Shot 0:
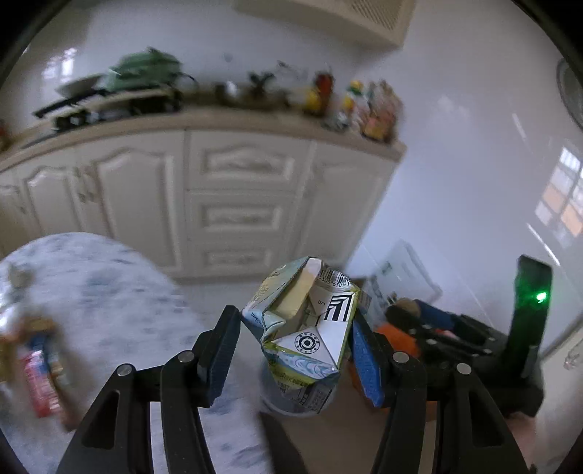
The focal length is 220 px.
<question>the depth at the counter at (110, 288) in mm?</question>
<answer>177 mm.</answer>
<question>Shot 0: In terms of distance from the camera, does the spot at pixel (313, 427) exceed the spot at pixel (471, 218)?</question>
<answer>Yes.</answer>
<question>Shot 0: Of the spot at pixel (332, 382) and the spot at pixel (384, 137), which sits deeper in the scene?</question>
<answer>The spot at pixel (384, 137).</answer>
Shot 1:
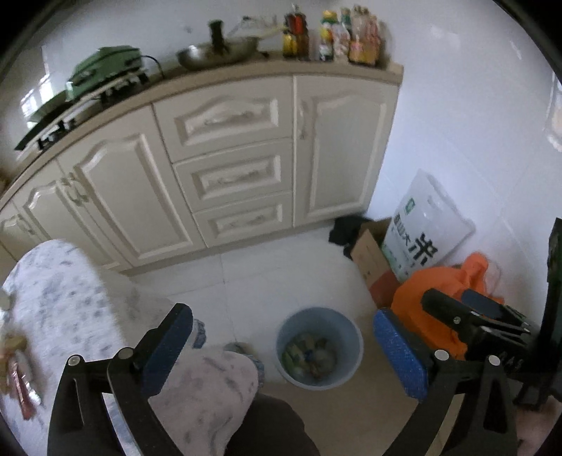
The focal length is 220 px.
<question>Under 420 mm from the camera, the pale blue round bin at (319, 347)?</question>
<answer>No.</answer>
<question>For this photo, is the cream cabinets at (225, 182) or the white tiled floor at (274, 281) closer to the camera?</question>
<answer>The cream cabinets.</answer>
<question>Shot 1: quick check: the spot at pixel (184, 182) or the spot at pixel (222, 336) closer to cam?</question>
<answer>The spot at pixel (184, 182).</answer>
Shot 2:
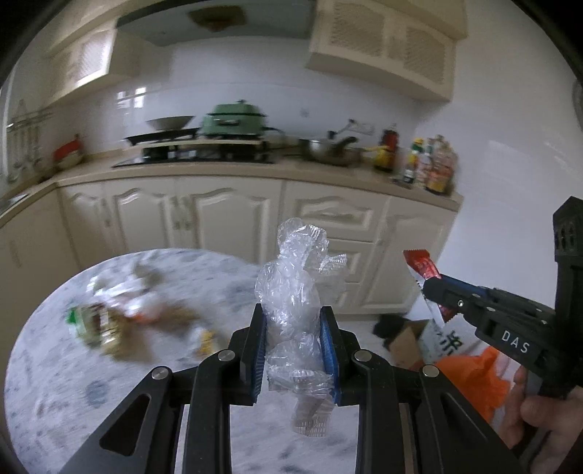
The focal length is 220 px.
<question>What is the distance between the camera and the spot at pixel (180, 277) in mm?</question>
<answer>344 mm.</answer>
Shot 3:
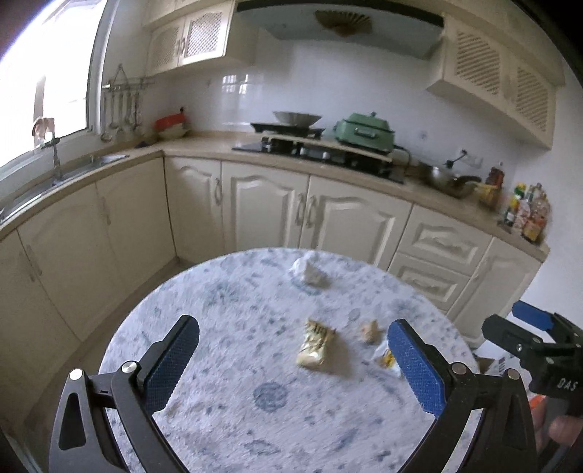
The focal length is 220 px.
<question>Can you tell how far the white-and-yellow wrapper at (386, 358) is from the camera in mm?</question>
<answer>276 mm.</answer>
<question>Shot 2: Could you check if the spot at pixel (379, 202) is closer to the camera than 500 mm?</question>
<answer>No.</answer>
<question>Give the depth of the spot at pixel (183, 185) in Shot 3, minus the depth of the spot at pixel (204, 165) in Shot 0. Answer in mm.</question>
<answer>448 mm.</answer>
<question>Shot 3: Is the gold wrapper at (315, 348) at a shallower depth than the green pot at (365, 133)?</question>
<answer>Yes.</answer>
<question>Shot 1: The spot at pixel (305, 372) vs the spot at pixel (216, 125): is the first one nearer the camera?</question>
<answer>No.</answer>
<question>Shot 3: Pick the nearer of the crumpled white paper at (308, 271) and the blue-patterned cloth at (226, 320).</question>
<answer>The blue-patterned cloth.</answer>
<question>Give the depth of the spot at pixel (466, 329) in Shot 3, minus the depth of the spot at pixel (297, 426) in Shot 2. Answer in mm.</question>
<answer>877 mm.</answer>
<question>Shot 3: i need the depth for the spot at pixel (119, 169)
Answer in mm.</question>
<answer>755 mm.</answer>
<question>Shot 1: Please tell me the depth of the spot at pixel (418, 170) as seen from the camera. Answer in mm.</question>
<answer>603 mm.</answer>
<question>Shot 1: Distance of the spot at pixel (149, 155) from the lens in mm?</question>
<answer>483 mm.</answer>
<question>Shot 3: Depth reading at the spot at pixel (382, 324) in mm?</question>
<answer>332 mm.</answer>
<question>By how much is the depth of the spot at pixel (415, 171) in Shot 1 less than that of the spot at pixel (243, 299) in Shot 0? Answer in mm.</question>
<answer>398 mm.</answer>
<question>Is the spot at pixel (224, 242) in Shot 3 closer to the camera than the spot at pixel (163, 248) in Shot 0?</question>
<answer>No.</answer>
